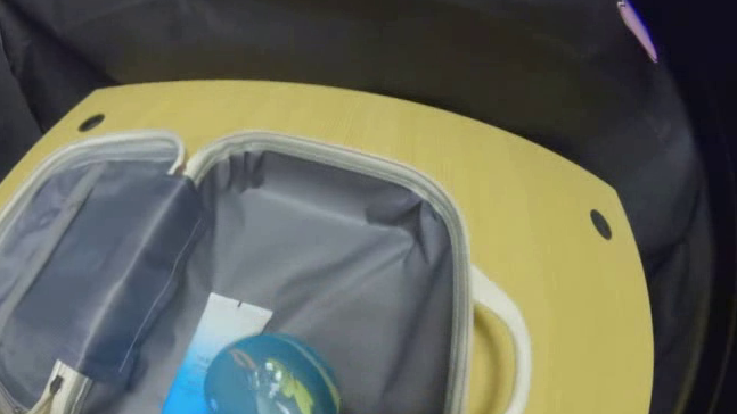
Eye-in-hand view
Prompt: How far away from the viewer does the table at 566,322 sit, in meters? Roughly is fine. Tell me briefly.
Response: The table at 566,322 lies at roughly 0.34 meters from the camera.

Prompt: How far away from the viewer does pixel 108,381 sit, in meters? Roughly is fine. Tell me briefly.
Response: Pixel 108,381 lies at roughly 0.17 meters from the camera.

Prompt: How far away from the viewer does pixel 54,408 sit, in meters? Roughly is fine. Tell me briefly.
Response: Pixel 54,408 lies at roughly 0.13 meters from the camera.

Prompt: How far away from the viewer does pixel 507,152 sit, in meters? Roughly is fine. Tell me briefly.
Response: Pixel 507,152 lies at roughly 0.52 meters from the camera.

